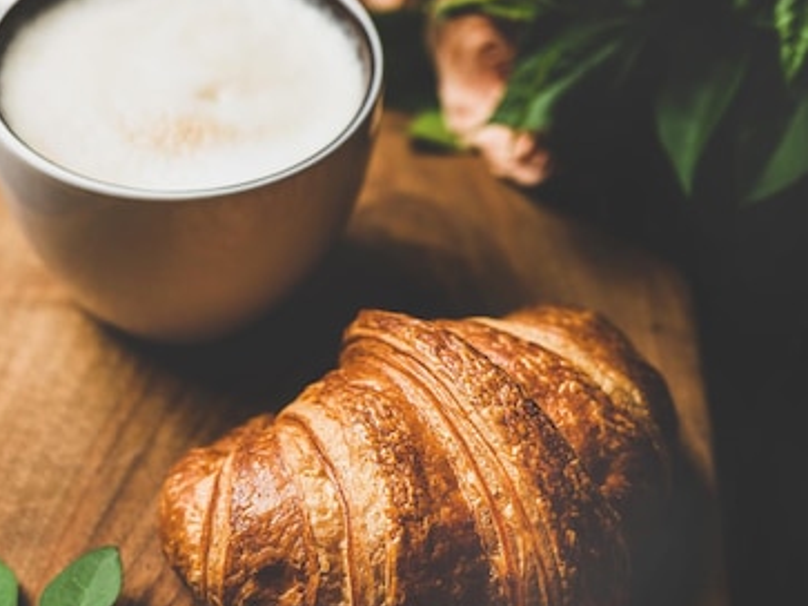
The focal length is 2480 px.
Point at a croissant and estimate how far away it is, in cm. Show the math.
Location: (435, 497)
Opposite edges: (172, 564), (671, 440)
Size in the image = sqrt((671 - 172)**2 + (564 - 440)**2) = 514 px
Physical size ~ 12.3 cm
Distance = focal length * physical size / size in the image = 2480 * 12.3 / 514 = 59.3 cm
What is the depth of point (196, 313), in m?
0.656
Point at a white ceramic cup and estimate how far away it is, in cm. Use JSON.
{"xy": [159, 226], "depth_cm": 62.0}
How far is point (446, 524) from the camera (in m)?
0.588
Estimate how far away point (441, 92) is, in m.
0.726
